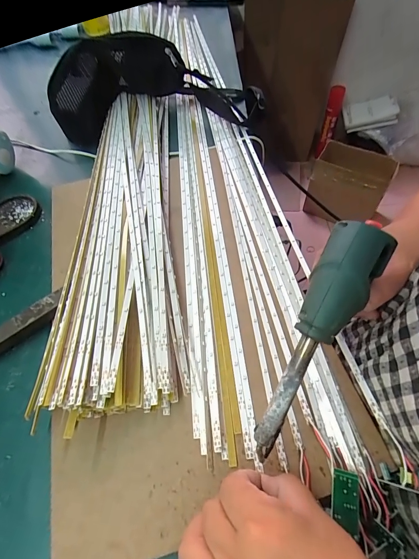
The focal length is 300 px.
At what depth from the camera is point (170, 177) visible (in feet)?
1.385

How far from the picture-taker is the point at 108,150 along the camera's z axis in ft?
1.363

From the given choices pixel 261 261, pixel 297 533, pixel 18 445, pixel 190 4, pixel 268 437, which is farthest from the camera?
pixel 190 4

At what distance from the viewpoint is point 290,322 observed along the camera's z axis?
294 millimetres

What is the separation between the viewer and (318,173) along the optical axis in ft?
3.329

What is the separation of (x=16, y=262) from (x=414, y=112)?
125.1cm

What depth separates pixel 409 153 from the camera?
3.583 feet

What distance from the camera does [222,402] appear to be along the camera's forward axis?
0.263 metres

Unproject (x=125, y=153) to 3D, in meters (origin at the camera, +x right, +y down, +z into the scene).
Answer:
(-0.113, -0.170, 0.406)

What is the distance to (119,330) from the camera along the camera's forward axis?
0.897ft

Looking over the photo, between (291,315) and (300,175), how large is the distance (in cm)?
111.0

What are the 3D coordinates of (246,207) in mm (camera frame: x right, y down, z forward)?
(46, -91, 384)

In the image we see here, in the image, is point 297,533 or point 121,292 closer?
point 297,533

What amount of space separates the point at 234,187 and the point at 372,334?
0.807 feet

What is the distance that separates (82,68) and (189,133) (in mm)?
176

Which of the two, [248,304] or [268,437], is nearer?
[268,437]

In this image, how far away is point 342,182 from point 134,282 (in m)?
0.947

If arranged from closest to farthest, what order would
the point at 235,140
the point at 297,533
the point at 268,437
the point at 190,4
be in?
1. the point at 297,533
2. the point at 268,437
3. the point at 235,140
4. the point at 190,4

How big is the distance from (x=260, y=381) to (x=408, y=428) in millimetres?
113

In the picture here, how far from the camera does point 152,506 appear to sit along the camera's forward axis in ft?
0.750

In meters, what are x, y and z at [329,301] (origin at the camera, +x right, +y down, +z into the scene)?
(0.082, 0.015, 0.205)

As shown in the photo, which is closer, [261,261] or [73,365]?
[73,365]

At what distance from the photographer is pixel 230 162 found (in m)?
0.426
